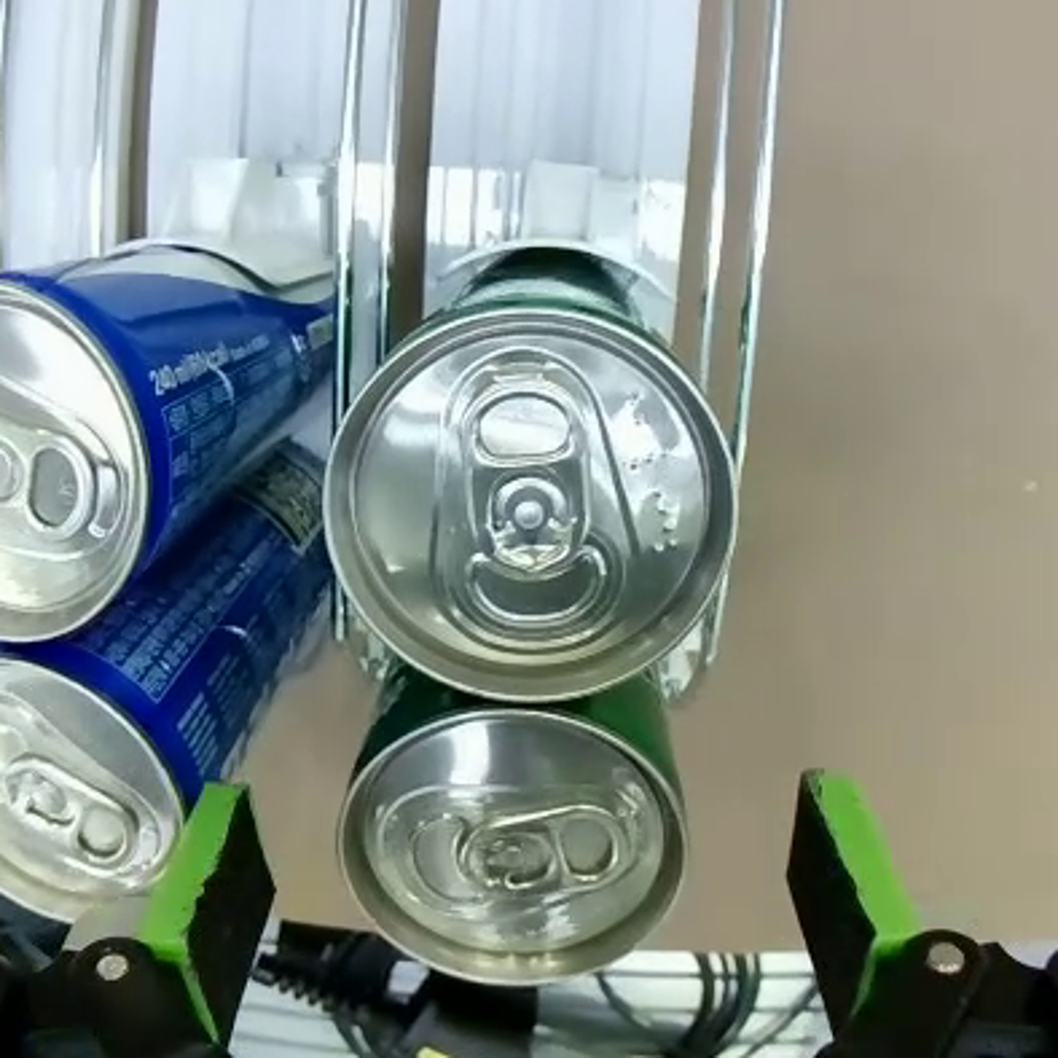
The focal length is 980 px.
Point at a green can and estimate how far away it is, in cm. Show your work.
Pixel: (514, 841)
Endpoints: (339, 820), (685, 835)
Apparent size = sqrt((685 - 339)**2 + (835 - 820)**2) = 346 px
True size ~ 5.0 cm
Distance from the camera = focal length * true size / apparent size = 980 * 5.0 / 346 = 14.2 cm
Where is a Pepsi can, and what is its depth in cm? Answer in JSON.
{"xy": [49, 420], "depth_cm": 11.6}
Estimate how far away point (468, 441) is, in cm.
11.5
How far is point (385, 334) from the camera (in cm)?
24.0
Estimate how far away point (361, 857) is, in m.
0.136
